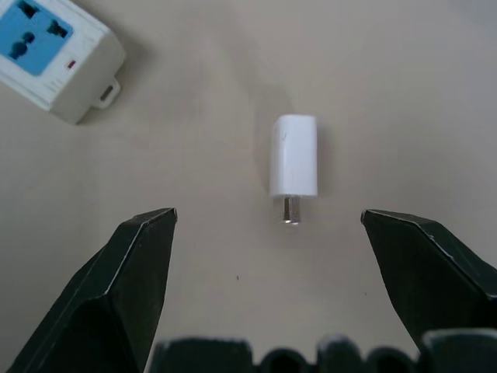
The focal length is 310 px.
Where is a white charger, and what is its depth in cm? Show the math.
Position in the image: (293, 148)
Endpoints: (293, 114), (293, 224)
Apparent size = 224 − 114 = 110 px
Actual size ≈ 7.0 cm
Depth = focal length × actual size ÷ apparent size = 310 × 7.0 ÷ 110 = 19.7 cm
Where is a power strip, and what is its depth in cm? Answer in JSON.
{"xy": [60, 57], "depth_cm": 16.6}
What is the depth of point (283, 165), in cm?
18.5
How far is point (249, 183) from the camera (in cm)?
21.0
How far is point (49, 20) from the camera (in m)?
0.166
